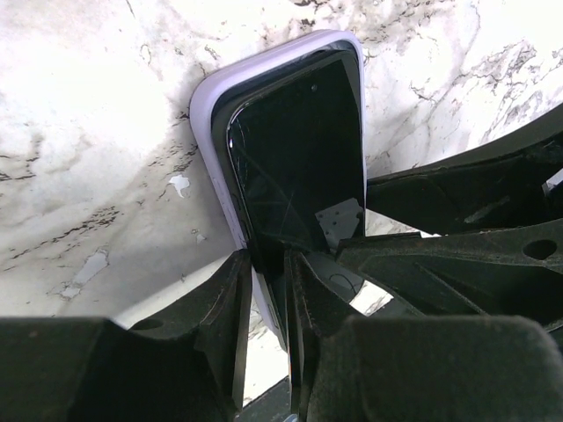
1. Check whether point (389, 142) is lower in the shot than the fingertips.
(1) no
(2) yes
1
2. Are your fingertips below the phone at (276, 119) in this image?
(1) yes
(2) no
1
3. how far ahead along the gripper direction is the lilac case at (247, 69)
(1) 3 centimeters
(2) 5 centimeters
1
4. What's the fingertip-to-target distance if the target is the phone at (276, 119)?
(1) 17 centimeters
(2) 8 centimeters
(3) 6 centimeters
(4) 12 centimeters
3
